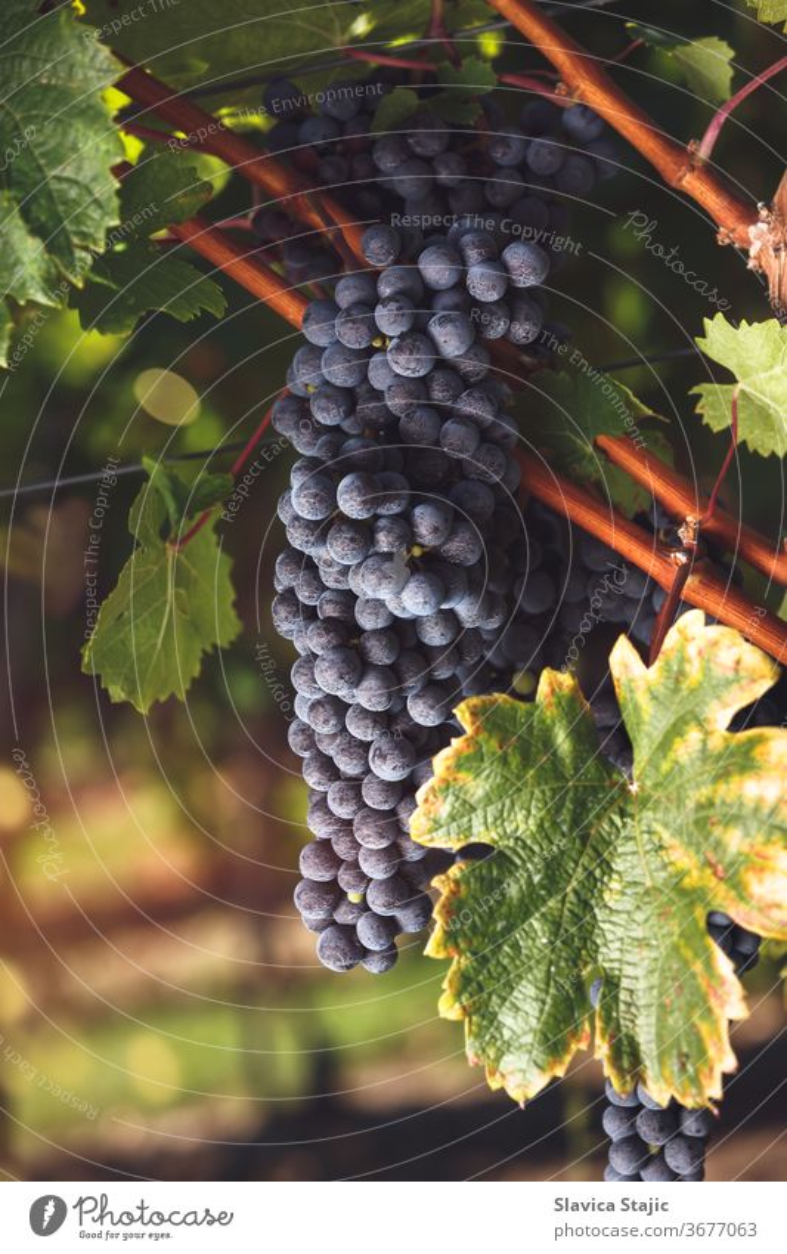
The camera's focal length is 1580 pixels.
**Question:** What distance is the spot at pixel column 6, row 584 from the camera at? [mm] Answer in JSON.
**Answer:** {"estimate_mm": 671}

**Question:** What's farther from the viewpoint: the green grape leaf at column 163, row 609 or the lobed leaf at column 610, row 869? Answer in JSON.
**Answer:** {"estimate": "green grape leaf"}

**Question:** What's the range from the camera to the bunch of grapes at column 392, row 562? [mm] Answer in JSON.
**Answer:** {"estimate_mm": 423}

